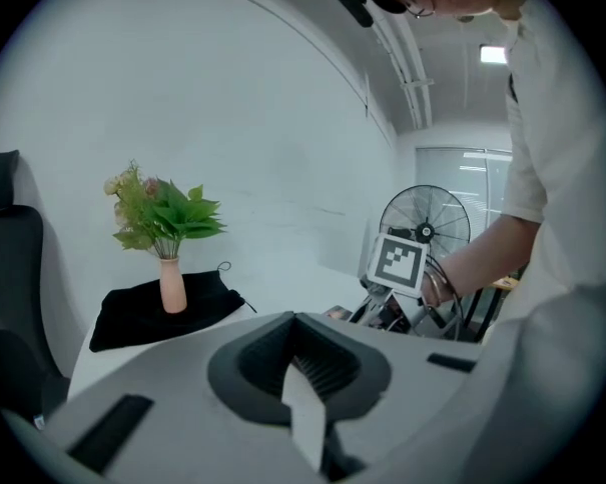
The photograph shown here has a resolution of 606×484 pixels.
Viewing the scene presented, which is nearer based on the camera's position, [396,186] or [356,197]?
[356,197]

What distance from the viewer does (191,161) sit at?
34.5cm

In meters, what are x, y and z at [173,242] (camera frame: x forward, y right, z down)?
(0.257, -0.270, 0.002)

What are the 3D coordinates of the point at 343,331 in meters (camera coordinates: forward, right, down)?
(0.078, 0.023, 0.051)

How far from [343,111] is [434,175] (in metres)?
1.969

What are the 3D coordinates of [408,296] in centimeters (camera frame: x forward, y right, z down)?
(15.5, 12.5, 6.5)

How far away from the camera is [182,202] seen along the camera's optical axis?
0.238m

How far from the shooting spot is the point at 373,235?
152.9 cm

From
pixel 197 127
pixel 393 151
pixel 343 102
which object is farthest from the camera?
pixel 393 151

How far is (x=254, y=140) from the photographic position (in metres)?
0.469

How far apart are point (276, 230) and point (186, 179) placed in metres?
0.374

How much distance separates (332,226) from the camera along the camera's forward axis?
0.909m

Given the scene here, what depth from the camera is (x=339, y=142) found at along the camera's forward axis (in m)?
0.837

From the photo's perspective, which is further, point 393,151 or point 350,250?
point 393,151

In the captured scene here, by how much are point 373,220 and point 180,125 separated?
157.9 cm

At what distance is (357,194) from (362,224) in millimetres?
280

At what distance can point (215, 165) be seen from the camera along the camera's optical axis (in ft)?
1.307

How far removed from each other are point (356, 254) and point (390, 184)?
1246 mm

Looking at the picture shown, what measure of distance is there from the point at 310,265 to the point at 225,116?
756 mm

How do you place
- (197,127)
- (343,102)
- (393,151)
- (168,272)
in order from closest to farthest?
(168,272)
(197,127)
(343,102)
(393,151)

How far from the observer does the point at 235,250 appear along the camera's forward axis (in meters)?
0.506

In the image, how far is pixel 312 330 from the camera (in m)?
0.084
